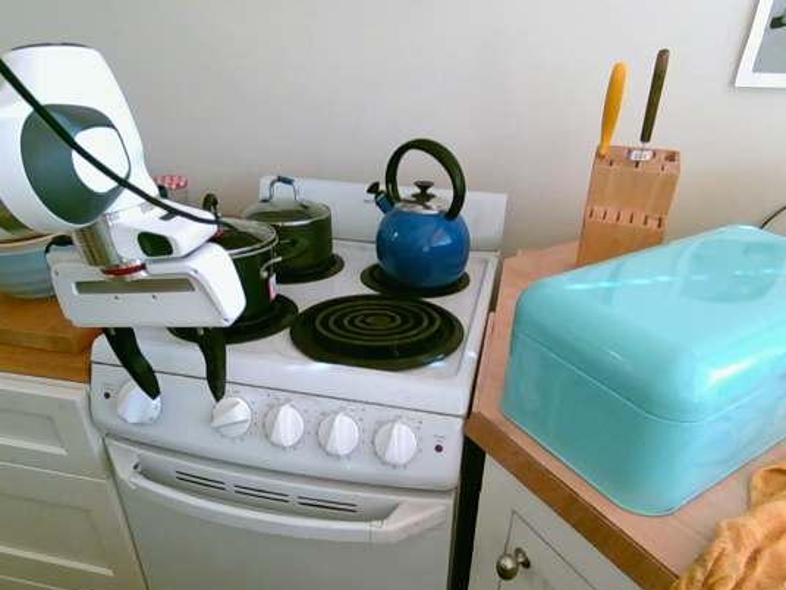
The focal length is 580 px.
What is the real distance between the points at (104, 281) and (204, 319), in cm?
10.9
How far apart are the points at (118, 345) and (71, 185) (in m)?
0.246
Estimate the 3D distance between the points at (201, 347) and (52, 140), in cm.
24.2
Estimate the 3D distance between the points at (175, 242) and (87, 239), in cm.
8.1
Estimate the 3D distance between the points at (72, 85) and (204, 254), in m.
0.162
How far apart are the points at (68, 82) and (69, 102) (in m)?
0.031
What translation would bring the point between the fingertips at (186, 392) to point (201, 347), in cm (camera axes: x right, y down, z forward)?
3.5, -5.0, -5.6
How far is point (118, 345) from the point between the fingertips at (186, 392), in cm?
8.7
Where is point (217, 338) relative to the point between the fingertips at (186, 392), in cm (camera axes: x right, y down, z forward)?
4.8, -6.0, -4.5
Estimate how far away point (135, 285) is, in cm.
56.1
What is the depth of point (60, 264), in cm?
56.9
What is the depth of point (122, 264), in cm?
53.5
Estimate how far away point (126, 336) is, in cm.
61.1
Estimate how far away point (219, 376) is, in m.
0.615
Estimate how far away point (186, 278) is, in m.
0.540
